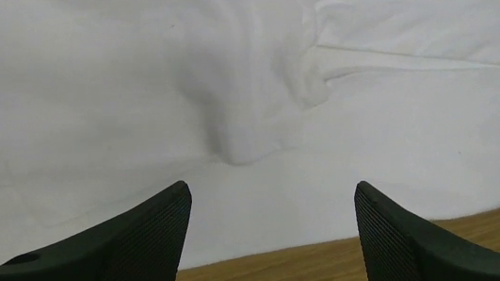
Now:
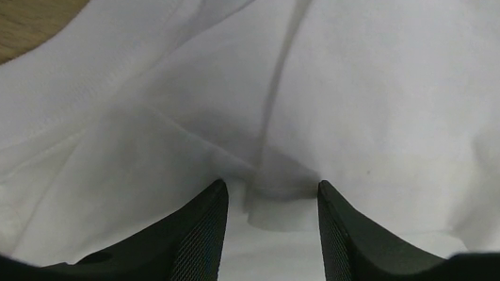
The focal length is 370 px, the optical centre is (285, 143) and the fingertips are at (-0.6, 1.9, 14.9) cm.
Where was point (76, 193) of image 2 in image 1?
out of view
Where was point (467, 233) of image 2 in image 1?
[224, 151]
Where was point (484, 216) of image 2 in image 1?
[217, 132]
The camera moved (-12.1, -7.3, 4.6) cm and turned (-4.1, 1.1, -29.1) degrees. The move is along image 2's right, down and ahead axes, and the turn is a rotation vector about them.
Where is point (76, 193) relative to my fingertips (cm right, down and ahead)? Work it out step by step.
Same point in image 1: out of view, so can't triangulate
Estimated depth ~ 13.9 cm
Right of the camera = (x - centre x) * depth / focal length = (76 - 285) * 13.9 / 370 = -7.9 cm
Down from the camera = (y - centre y) * depth / focal length = (193 - 143) * 13.9 / 370 = 1.9 cm
From the fingertips = (right, down, depth) - fingertips = (-7.9, 1.9, 13.9) - (-0.6, 1.9, 14.9) = (-7.3, 0.0, -1.0) cm
Is that point where the fingertips would close? no
